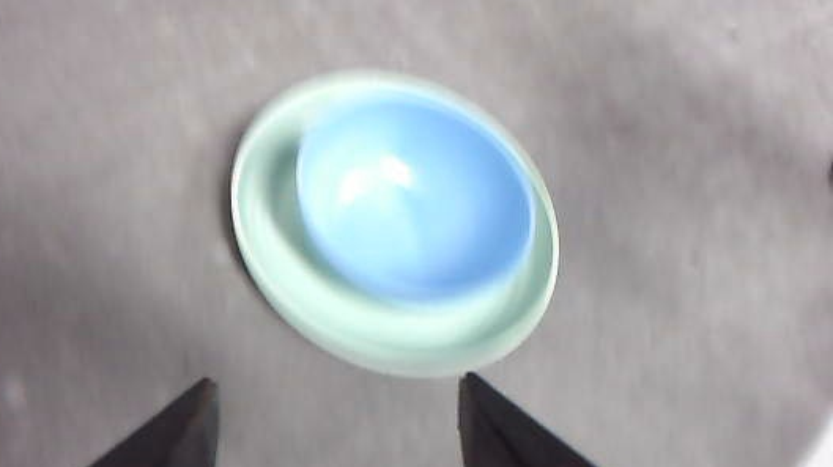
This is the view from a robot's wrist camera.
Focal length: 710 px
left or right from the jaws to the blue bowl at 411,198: right
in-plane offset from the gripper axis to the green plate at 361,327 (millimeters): 10 right / 121 down
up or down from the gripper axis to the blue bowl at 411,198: down
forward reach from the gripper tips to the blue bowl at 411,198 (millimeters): 323
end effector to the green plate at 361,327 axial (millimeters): 247
